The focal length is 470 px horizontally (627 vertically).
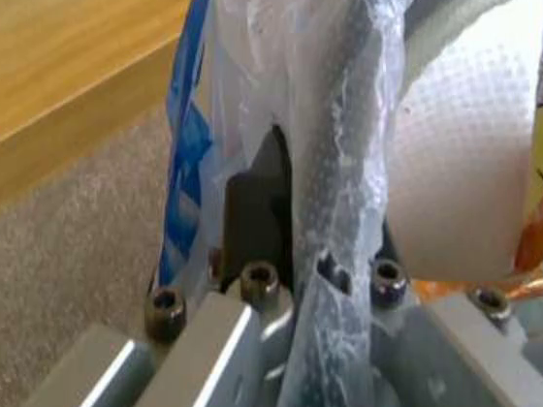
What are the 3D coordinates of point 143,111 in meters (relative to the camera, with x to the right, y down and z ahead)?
(-0.117, -0.063, 0.422)

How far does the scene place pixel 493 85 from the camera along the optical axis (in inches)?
6.05

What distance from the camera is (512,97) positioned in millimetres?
155

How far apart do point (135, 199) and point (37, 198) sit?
8.0cm

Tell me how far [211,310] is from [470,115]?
0.352ft

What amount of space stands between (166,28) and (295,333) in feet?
1.110

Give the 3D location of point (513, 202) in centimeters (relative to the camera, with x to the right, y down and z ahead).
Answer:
(8.0, -0.1, 16.0)

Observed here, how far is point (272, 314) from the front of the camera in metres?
0.097

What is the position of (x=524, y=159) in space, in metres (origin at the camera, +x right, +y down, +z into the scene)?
(0.082, -0.011, 0.158)

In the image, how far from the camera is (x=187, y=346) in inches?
3.22

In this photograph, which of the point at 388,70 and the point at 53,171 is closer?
the point at 388,70

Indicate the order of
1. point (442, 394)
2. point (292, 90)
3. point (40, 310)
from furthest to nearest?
point (40, 310) → point (292, 90) → point (442, 394)

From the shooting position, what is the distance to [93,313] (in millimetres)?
376

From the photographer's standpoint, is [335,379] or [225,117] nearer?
[335,379]

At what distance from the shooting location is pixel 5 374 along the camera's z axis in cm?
34.1

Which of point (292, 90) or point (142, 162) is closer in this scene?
point (292, 90)

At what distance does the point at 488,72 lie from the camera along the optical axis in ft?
0.501

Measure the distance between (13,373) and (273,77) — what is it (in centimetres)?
31.6

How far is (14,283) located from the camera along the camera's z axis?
0.361 metres

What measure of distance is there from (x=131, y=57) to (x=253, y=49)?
272 mm

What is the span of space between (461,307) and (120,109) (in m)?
0.357

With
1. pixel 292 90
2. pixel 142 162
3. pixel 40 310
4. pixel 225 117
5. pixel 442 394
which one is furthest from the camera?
pixel 142 162

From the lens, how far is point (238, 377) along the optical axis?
0.085 metres
